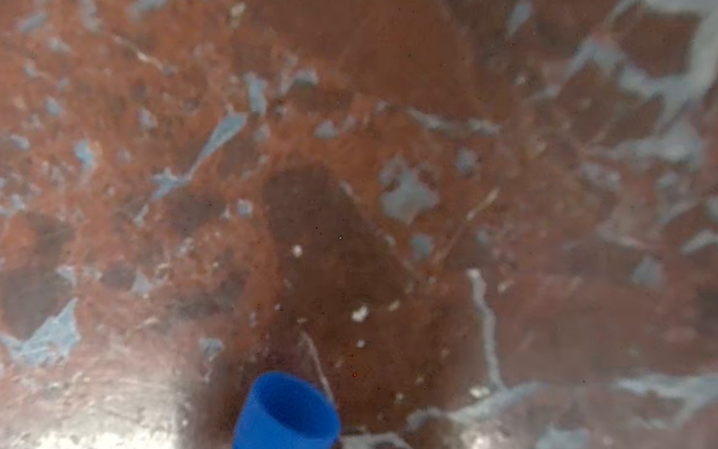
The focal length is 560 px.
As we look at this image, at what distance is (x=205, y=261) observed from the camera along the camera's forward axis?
3.79 inches

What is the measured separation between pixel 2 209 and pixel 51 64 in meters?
0.027

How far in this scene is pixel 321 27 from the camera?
90mm

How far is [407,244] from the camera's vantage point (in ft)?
0.319

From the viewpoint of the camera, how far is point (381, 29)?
91 millimetres

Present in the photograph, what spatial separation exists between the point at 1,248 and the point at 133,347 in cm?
3.1

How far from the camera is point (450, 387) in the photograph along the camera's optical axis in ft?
0.337

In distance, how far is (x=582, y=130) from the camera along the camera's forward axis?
0.313 ft

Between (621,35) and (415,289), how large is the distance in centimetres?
4.2

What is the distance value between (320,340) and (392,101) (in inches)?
1.52

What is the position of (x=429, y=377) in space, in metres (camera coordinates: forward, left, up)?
(0.102, -0.011, -0.025)

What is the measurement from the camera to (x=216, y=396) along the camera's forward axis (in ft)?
0.333

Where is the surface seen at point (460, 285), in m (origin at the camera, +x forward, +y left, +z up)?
(0.099, -0.015, -0.010)

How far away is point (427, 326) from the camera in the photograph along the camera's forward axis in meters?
0.100

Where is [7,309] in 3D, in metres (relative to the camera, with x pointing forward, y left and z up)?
(0.096, 0.068, -0.015)

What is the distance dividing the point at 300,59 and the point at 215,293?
3.9 cm

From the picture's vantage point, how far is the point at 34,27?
87 mm

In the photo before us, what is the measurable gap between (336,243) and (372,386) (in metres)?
0.025
